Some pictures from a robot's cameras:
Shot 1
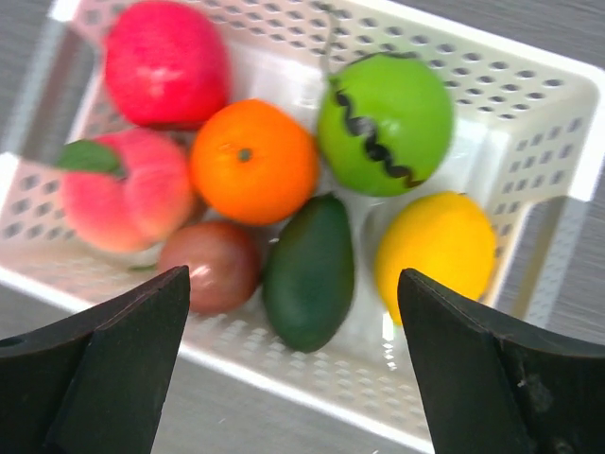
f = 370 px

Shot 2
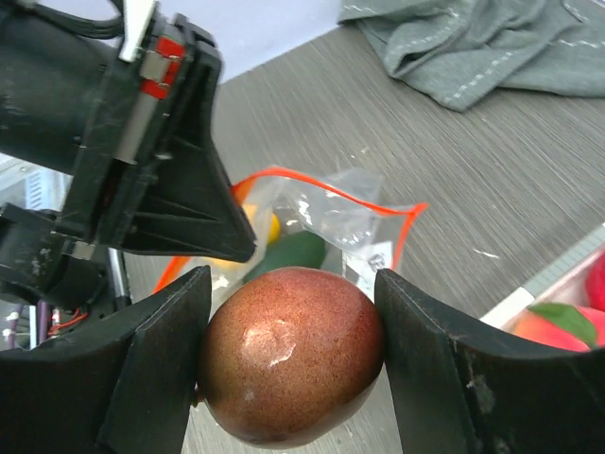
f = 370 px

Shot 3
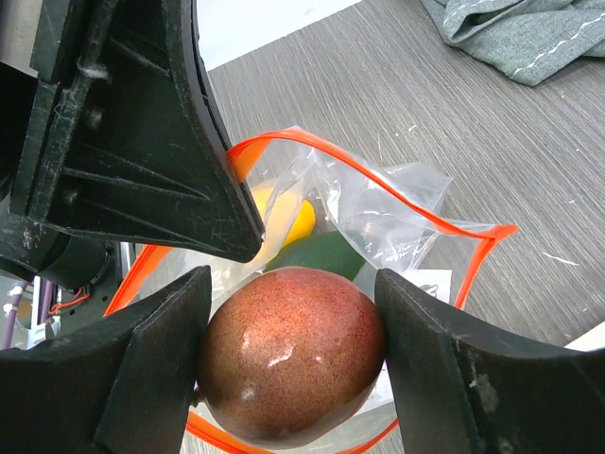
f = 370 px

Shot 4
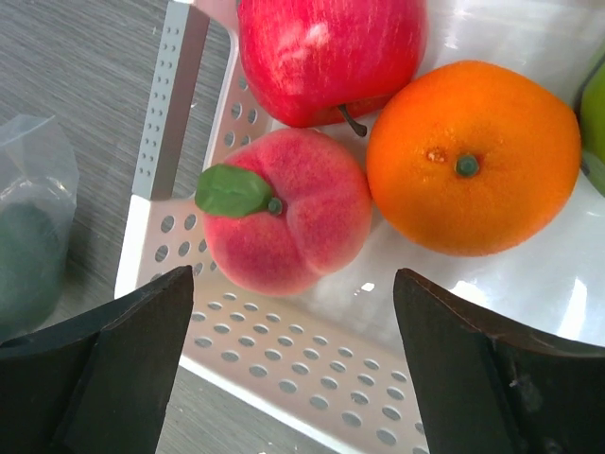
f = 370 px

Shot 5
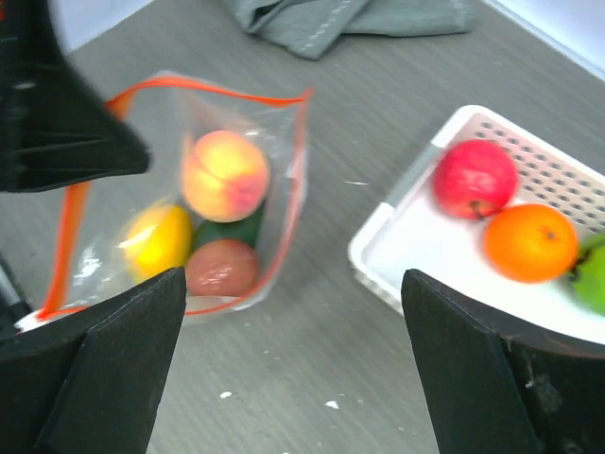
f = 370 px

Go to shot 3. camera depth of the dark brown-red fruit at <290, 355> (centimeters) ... 10.4
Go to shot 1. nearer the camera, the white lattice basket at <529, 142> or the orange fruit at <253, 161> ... orange fruit
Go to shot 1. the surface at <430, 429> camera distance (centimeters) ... 11.3
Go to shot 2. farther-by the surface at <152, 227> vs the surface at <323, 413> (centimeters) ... 8.3
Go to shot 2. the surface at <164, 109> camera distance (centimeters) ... 13.5
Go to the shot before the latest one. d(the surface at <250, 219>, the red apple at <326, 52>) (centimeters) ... 7.1
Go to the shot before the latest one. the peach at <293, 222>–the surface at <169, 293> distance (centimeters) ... 5.7
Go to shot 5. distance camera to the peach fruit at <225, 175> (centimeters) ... 31.1
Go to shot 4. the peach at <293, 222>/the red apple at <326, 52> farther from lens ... peach
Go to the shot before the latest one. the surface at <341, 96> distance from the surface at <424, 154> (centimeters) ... 3.9
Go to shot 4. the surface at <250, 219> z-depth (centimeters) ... 15.6
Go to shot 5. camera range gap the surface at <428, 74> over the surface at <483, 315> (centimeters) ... 38.7
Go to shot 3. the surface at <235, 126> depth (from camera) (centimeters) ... 46.5
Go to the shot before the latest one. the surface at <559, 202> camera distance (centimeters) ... 12.5
